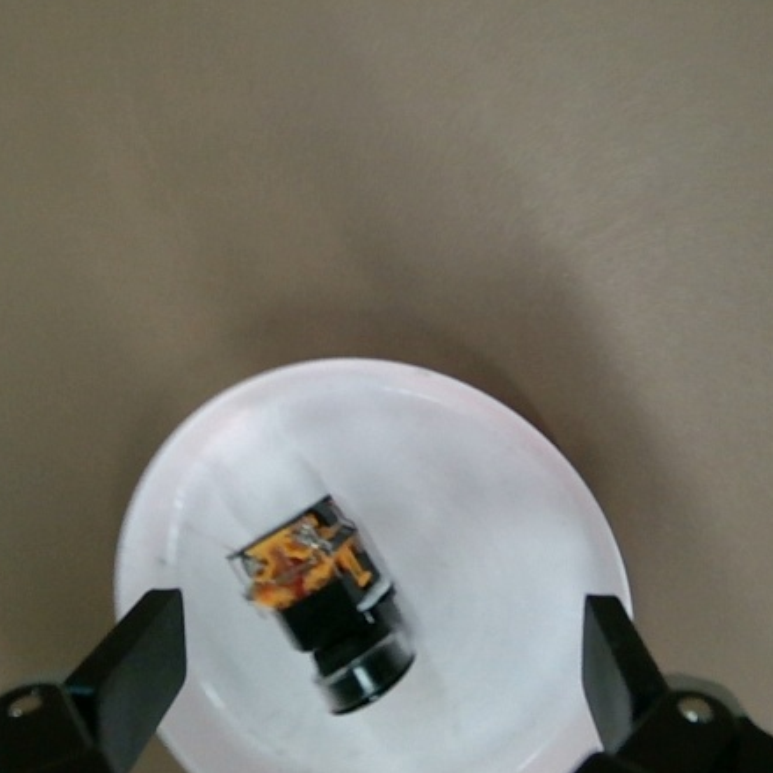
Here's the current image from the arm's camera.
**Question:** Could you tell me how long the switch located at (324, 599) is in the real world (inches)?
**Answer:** ~2.5 inches

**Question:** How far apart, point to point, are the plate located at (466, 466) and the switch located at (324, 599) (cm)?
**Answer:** ~6.5 centimeters

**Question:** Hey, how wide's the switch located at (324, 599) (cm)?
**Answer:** ~3.7 centimeters

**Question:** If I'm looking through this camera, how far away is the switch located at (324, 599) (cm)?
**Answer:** ~22.4 centimeters

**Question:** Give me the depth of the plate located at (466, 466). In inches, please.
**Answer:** ~9.3 inches

